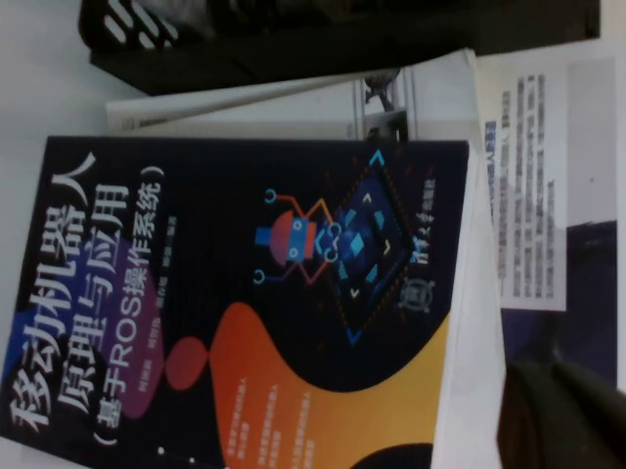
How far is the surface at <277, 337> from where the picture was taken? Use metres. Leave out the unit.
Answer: 0.264
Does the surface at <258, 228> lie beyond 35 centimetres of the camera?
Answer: no
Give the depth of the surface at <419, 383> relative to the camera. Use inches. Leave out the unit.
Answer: 9.3
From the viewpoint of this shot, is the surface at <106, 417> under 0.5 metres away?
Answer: yes
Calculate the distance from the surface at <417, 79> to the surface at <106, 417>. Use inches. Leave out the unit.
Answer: 8.8
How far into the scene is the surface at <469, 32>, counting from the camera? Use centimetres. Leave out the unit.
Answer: 25.9
